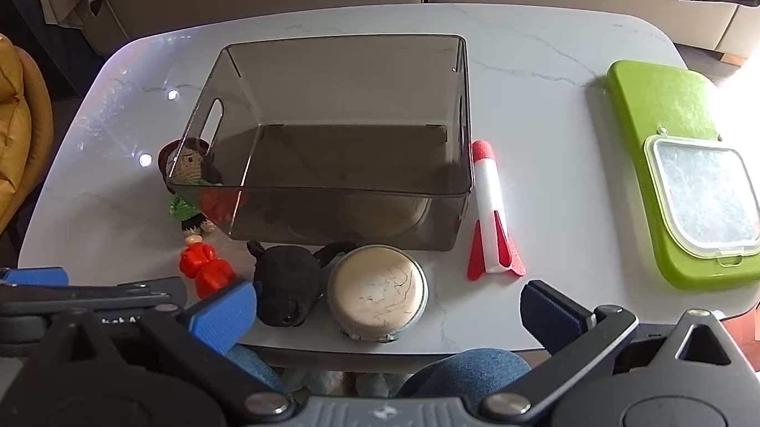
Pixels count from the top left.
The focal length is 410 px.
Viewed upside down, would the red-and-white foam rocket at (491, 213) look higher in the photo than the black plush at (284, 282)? no
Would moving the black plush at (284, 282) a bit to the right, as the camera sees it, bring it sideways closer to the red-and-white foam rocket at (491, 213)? yes
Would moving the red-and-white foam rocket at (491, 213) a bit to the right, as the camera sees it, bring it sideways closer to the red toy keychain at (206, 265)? no
